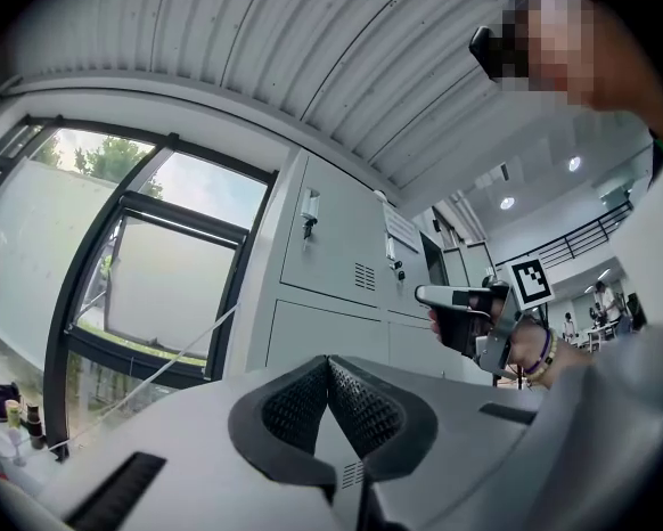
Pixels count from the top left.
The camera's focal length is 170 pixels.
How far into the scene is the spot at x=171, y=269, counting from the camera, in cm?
It's about 78.5 centimeters away.
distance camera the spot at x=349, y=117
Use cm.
It's 118.2 centimeters away.
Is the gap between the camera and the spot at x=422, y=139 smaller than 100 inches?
Yes
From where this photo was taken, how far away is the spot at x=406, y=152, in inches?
It's 55.2 inches away.
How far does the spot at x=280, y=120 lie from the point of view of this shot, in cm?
The camera is 105.7 centimeters from the spot at x=280, y=120.
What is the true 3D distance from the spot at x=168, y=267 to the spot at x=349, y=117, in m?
Approximately 1.706 meters.
